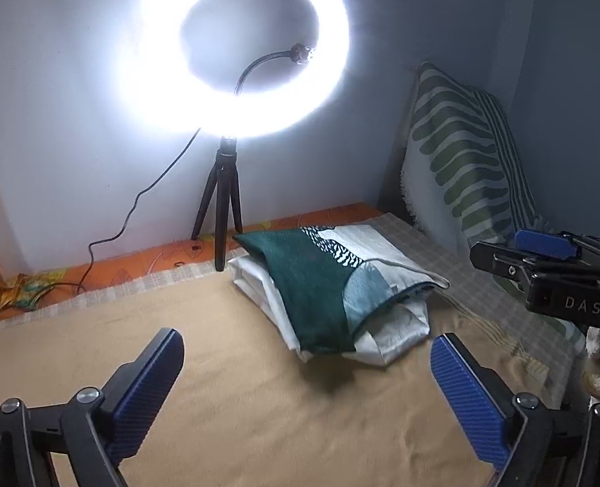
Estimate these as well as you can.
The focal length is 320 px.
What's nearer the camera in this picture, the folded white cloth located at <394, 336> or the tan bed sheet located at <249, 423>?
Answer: The tan bed sheet
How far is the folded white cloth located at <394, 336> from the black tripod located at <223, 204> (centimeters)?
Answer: Around 31.6 centimeters
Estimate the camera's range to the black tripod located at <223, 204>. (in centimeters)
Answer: Around 47.4 centimeters
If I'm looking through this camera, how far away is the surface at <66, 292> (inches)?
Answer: Around 15.0 inches
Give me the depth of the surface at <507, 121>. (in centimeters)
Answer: Around 89.8 centimeters
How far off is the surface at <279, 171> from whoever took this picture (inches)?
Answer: Around 22.9 inches
